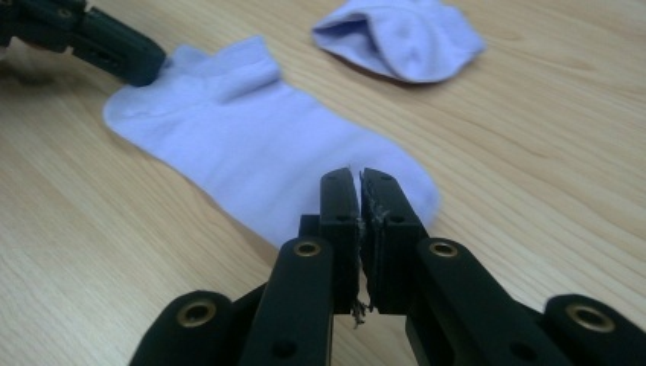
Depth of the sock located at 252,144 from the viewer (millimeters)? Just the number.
176
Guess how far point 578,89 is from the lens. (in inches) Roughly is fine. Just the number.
8
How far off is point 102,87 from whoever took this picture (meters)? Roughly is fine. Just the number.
0.20
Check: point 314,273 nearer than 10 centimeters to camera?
Yes.
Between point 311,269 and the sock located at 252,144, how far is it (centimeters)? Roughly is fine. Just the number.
12
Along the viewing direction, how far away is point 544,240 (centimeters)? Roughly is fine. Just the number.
16
